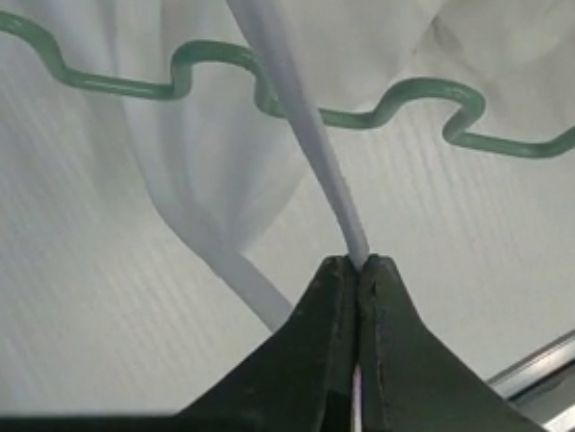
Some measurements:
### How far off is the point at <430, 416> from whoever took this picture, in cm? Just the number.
7.7

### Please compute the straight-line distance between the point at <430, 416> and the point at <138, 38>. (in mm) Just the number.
181

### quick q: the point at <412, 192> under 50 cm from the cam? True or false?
true

